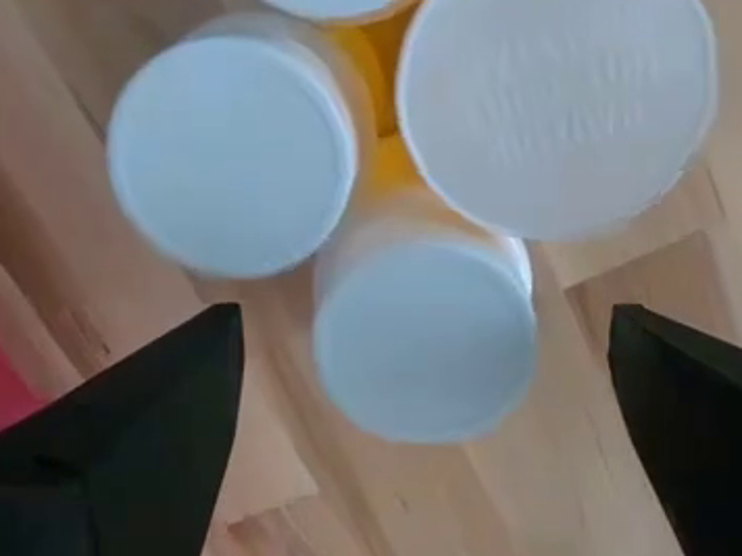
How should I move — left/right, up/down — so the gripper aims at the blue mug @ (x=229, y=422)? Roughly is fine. no blue mug in this image
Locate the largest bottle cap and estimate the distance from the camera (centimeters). (x=557, y=80), 9 cm
